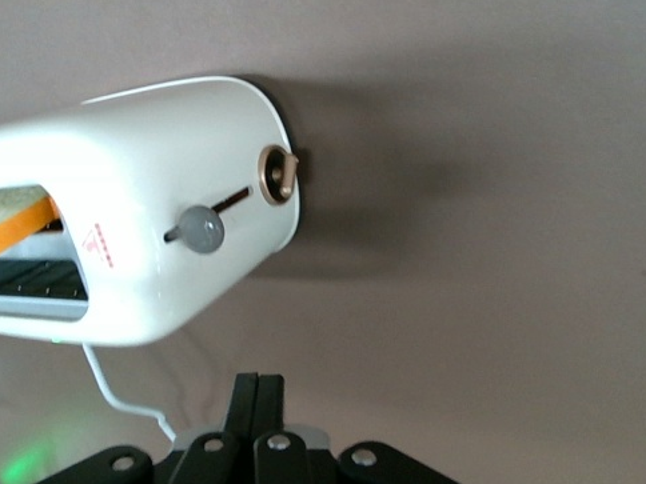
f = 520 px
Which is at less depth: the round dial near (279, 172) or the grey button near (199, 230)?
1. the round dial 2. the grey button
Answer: 2.
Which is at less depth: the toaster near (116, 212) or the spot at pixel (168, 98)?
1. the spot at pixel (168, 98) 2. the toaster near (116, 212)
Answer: 2.
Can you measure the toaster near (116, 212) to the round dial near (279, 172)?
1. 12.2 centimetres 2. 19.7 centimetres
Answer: 1.
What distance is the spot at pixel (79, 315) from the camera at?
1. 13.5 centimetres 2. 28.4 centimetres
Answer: 2.
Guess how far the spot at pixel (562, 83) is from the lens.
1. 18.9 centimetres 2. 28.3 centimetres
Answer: 2.
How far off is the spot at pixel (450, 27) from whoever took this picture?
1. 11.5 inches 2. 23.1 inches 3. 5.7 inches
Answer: 1.
